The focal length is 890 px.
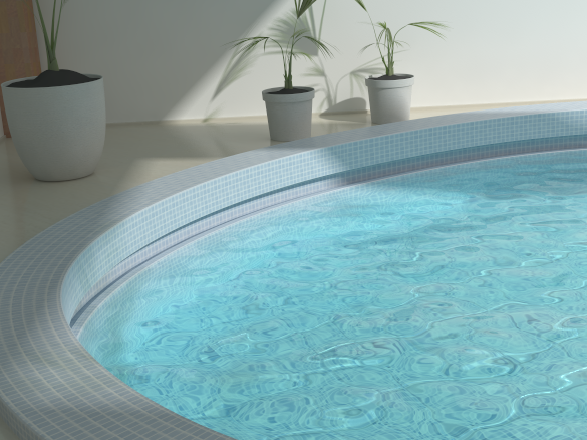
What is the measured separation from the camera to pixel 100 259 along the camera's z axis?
4.49 meters

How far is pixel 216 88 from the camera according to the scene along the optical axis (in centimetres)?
781

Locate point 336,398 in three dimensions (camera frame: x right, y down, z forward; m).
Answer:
(0.17, 0.69, 3.45)

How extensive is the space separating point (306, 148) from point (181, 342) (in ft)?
8.24

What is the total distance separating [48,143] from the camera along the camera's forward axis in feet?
19.0

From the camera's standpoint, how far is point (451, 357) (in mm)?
3736

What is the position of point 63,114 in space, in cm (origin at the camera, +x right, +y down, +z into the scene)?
(-147, -68, 573)

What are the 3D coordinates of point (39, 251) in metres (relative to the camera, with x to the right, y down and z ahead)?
(-1.22, 0.15, 4.29)

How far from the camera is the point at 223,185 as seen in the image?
5.59 metres

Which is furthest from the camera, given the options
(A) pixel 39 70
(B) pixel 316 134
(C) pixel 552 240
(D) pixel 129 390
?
(A) pixel 39 70

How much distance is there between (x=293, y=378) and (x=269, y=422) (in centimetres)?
36

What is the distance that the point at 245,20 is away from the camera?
7644 millimetres

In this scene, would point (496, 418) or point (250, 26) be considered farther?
point (250, 26)

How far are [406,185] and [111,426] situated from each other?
13.5ft

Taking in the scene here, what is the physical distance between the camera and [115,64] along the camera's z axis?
7.73 metres

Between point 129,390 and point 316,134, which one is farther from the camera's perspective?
point 316,134

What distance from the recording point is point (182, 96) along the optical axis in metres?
7.82

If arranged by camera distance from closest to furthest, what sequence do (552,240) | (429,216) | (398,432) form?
1. (398,432)
2. (552,240)
3. (429,216)

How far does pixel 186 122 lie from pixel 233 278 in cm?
338

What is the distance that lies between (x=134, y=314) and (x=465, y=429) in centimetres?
185

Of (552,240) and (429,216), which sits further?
(429,216)

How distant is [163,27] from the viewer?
765 centimetres

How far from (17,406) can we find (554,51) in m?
6.24
